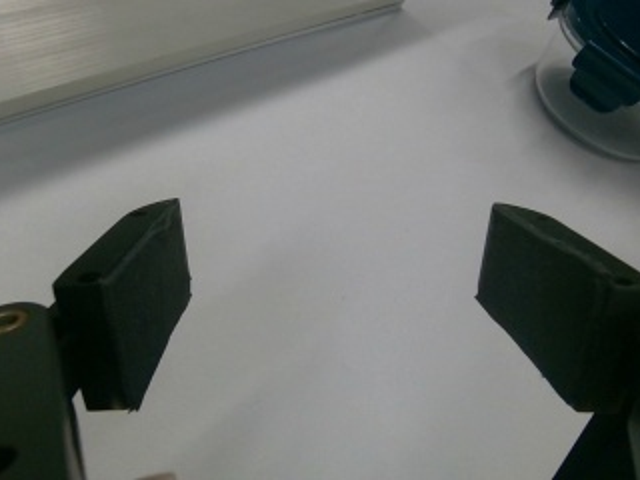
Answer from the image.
- Check whether the distance from the camera to point (x=373, y=177) is below 63 cm.
- Yes.
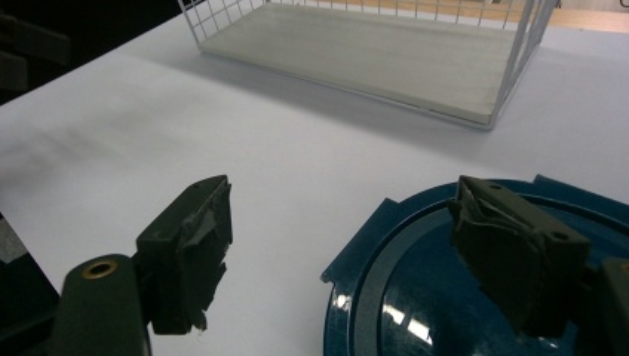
- Check whether the distance from the camera to point (x=419, y=123) is below 14 cm.
- No.
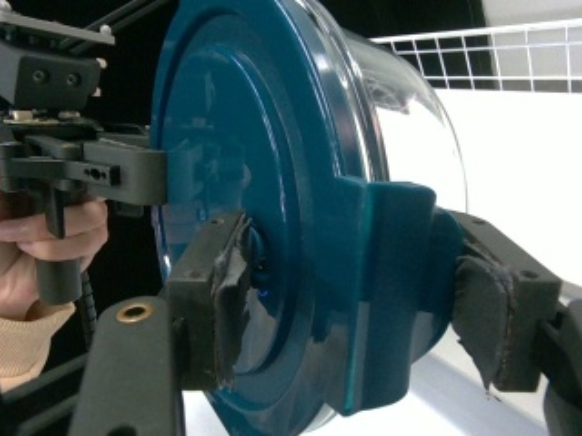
- Check whether the distance from the camera to point (x=42, y=108) is below 10 cm.
- No.
